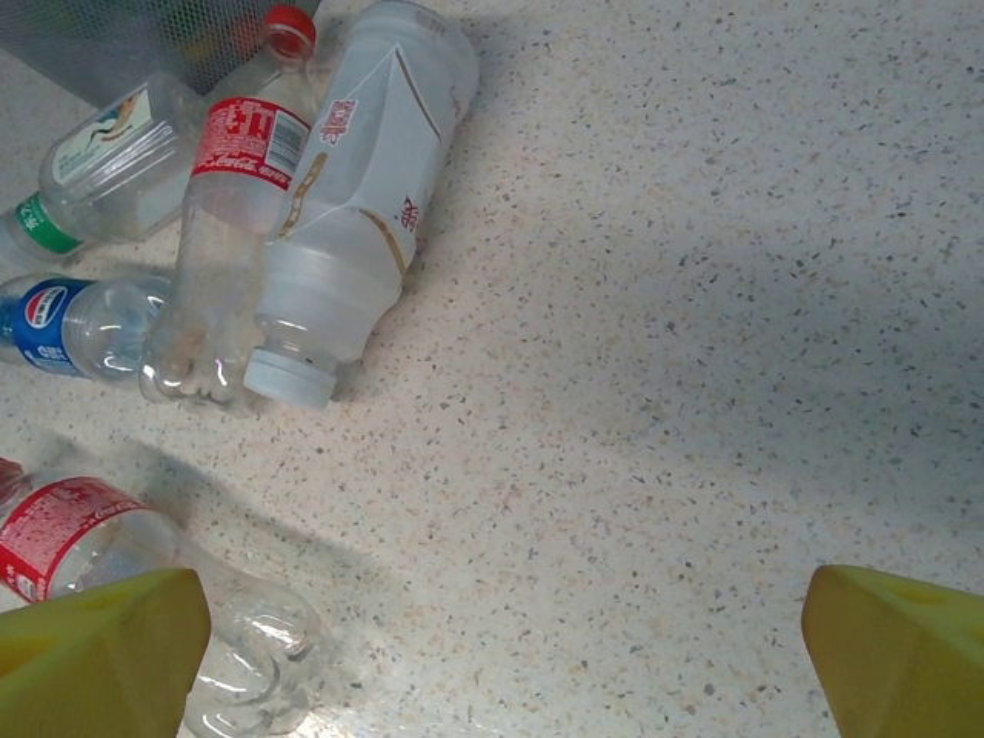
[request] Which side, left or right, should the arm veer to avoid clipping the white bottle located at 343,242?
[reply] right
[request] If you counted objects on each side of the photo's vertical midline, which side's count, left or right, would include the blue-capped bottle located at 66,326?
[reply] left
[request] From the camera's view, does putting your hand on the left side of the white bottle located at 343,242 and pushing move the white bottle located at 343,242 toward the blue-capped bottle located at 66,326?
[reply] no
